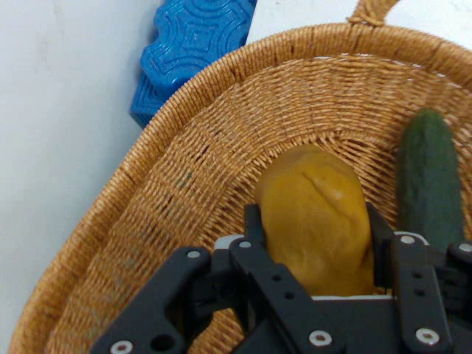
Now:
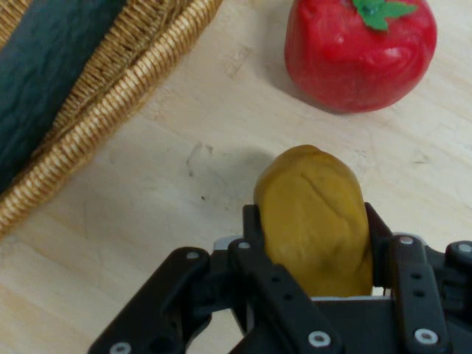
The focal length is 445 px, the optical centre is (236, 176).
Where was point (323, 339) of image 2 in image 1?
on the gripper
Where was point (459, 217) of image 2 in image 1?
out of view
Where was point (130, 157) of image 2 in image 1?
out of view
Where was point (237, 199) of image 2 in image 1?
out of view
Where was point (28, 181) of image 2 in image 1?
out of view
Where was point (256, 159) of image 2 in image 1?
out of view
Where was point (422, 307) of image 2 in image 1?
on the gripper
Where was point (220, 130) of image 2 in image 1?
out of view
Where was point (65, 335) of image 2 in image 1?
out of view
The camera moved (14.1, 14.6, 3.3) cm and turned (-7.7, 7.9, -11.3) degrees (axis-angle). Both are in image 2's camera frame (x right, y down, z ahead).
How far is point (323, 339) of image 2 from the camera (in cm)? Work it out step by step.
In image 1: it moves with the camera, so can't triangulate
Estimated depth ~ 9.4 cm
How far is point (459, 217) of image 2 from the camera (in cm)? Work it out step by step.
In image 1: out of view, so can't triangulate
Estimated depth ~ 25.9 cm
